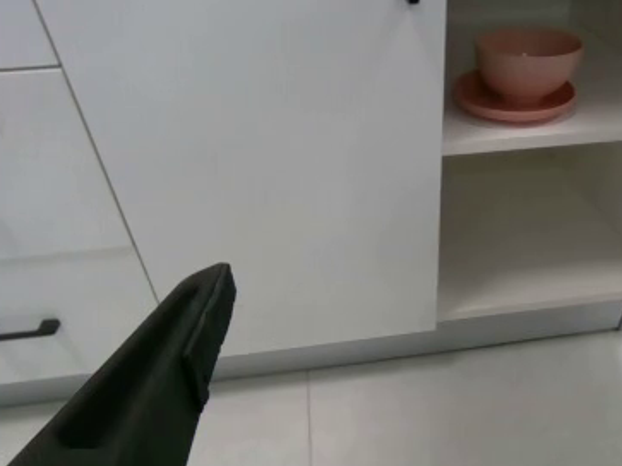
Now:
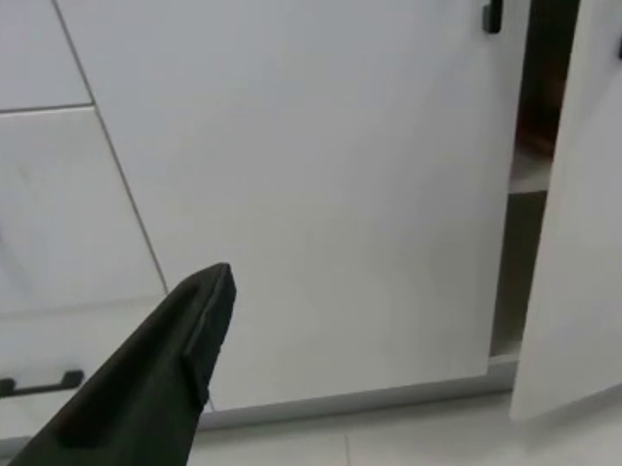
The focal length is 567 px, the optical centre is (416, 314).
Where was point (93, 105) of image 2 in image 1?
[59, 67]
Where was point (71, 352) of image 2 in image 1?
[49, 301]
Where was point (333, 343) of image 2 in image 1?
[288, 297]
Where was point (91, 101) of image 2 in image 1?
[58, 64]
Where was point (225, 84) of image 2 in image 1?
[177, 50]
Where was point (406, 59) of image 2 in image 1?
[339, 28]
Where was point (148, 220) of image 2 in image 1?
[113, 175]
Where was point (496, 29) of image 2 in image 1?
[416, 2]
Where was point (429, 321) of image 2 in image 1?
[377, 277]
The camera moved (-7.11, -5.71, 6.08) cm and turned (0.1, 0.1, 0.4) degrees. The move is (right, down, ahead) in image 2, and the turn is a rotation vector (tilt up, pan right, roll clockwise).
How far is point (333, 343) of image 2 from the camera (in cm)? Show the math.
Same point in image 1: (288, 297)
Lens distortion: small
With the camera's turn undone = (288, 297) rotated by (-0.1, -0.1, -0.4) degrees = (287, 299)
Parallax in x = 287 - 333 = -46 px
Pixels from centre = 287 - 416 = -129 px
Depth = (focal length × move right - pixels from centre × move ahead) / parallax = (567 × (-7.11) - (-129) × 6.08) / (-46) = (-4031.37 - (-784.32)) / (-46) = -3247.05 / (-46) = 70.6 cm
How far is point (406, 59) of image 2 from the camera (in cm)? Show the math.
Same point in image 1: (339, 28)
Lens distortion: small
With the camera's turn undone = (339, 28) rotated by (-0.1, -0.1, -0.4) degrees = (336, 30)
Parallax in x = 336 - 406 = -70 px
Pixels from centre = 336 - 416 = -80 px
Depth = (focal length × move right - pixels from centre × move ahead) / parallax = (567 × (-7.11) - (-80) × 6.08) / (-70) = (-4031.37 - (-486.4)) / (-70) = -3544.97 / (-70) = 50.6 cm
